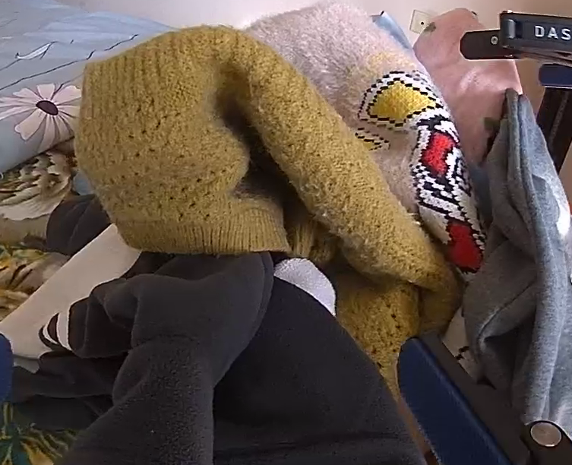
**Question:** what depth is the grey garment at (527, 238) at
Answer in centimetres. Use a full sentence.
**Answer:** Relative to the camera, the grey garment at (527, 238) sits at a depth of 21.4 centimetres.

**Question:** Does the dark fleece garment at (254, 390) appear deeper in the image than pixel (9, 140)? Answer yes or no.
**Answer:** No.

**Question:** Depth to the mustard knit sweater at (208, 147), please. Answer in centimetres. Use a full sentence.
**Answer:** Along the camera's viewing axis, the mustard knit sweater at (208, 147) is 24.1 centimetres out.

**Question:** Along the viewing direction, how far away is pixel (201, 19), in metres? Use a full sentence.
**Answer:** Seen from the camera, pixel (201, 19) lies at a depth of 2.058 metres.

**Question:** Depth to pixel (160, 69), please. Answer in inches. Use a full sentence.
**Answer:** The depth of pixel (160, 69) is 8.1 inches.

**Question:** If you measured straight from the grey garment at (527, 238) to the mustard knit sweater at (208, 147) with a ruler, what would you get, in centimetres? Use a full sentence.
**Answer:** The real-world distance between the grey garment at (527, 238) and the mustard knit sweater at (208, 147) is approximately 17.3 centimetres.

